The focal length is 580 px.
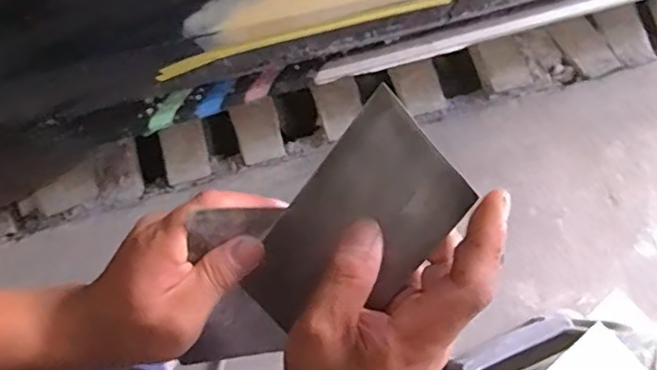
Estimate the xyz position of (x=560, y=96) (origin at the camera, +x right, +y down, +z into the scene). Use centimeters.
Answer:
(60.2, -22.9, 150.0)

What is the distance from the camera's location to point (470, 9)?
1.088 meters

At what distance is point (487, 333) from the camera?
135.1 cm

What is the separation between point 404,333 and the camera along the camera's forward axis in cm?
25.4

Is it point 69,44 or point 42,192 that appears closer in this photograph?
point 69,44

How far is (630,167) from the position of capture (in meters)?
1.429

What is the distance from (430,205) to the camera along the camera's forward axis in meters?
0.281

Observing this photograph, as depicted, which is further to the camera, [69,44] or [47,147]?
[47,147]

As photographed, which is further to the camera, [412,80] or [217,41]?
[412,80]

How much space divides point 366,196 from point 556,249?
1193 millimetres

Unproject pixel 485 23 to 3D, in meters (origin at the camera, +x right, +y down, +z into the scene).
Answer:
(0.326, -0.336, 1.199)

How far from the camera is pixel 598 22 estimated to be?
1600mm

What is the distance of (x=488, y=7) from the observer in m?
1.111

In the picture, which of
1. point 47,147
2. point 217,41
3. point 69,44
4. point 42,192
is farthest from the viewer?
point 42,192

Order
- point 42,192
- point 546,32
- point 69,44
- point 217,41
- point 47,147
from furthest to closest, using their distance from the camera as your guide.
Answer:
point 546,32 > point 42,192 > point 47,147 > point 217,41 > point 69,44

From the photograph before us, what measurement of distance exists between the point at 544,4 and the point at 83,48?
90.5 cm

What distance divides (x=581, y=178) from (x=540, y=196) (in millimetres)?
116

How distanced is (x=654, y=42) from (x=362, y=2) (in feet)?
3.466

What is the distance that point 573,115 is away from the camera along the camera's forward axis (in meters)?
1.477

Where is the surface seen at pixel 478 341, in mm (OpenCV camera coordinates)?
(351, 365, 1348)

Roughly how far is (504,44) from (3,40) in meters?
1.194

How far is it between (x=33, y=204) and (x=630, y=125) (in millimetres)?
1500

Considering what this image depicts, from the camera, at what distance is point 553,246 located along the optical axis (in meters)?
1.365
